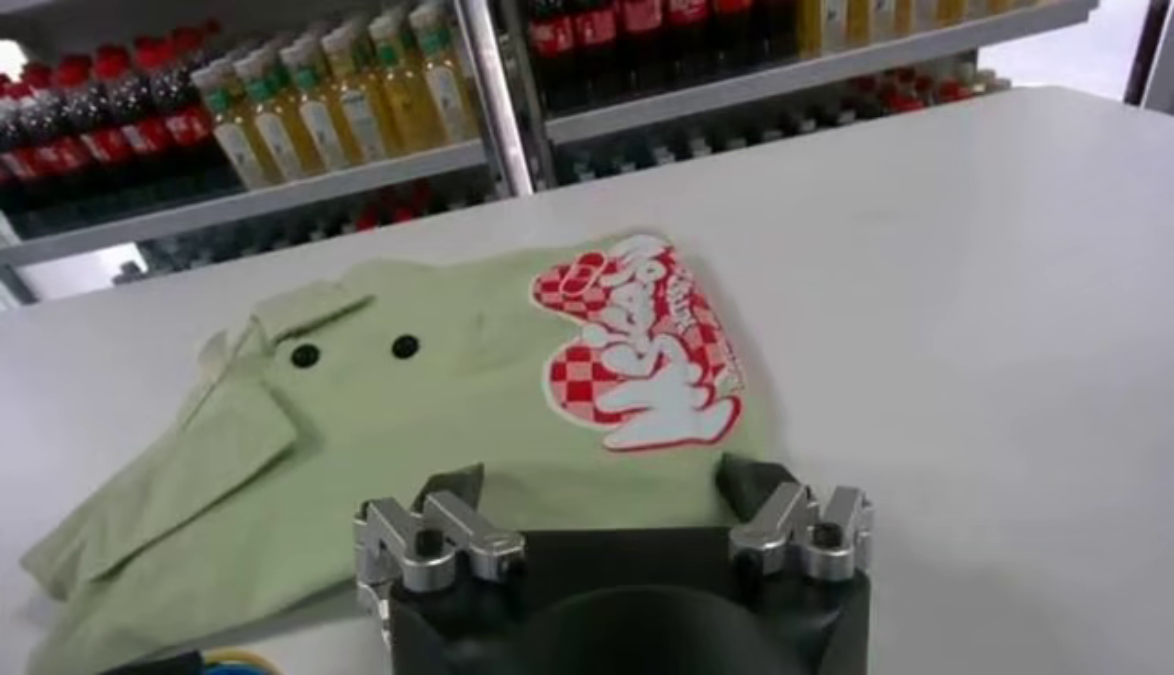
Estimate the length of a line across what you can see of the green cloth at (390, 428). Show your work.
Actual size ≈ 28.3 cm
Edges: (86, 501), (729, 348)
Apparent size = √((729 − 86)² + (501 − 348)²) = 661 px
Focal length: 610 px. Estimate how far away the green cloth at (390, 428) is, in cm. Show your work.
Depth = focal length × actual size / apparent size = 610 × 28.3 / 661 = 26.1 cm
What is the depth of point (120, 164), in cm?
101.1
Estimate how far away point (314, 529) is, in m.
0.225
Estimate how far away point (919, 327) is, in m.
0.285
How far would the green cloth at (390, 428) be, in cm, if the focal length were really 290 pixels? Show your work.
Depth = focal length × actual size / apparent size = 290 × 28.3 / 661 = 12.4 cm
